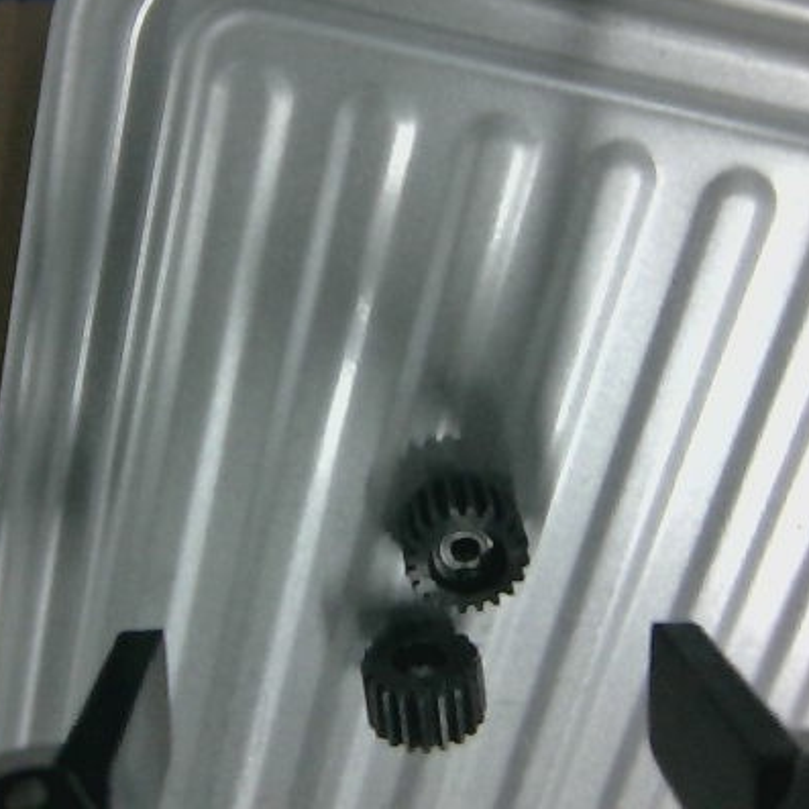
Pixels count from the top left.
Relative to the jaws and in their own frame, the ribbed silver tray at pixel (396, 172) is 0.00 m to the left, 0.08 m up and 0.00 m forward.
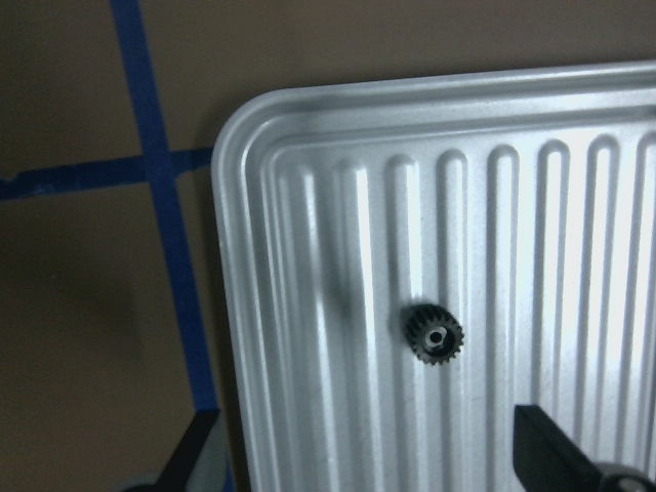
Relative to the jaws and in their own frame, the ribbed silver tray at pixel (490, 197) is 0.05 m to the right, 0.08 m up and 0.04 m forward.
